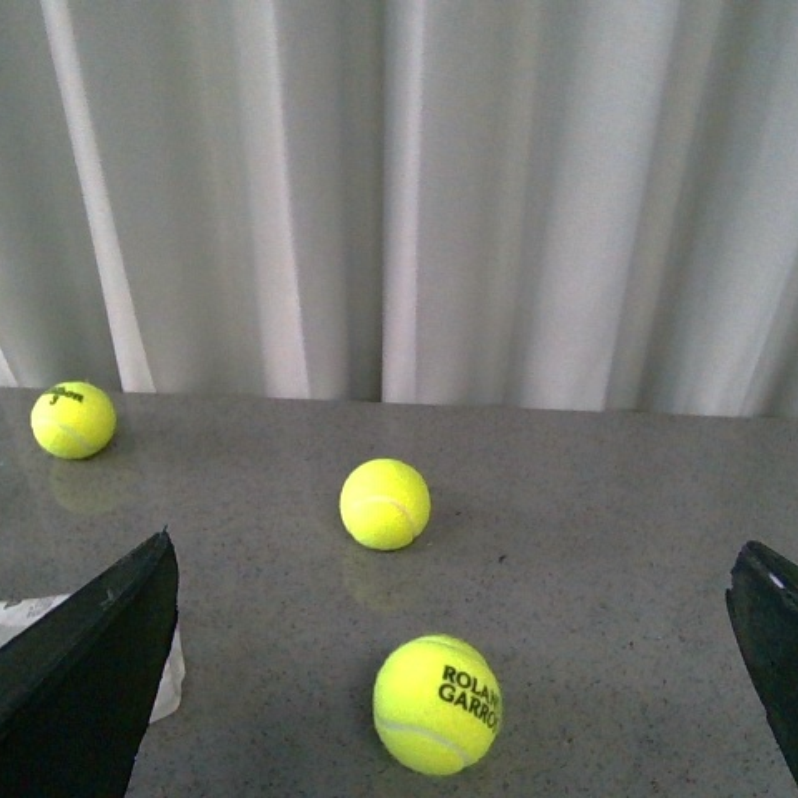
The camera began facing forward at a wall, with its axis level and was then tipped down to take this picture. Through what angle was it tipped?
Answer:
around 29°
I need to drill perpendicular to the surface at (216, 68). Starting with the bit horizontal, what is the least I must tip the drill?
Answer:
around 6°
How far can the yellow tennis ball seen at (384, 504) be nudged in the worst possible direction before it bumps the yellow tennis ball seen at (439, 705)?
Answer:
around 13 centimetres
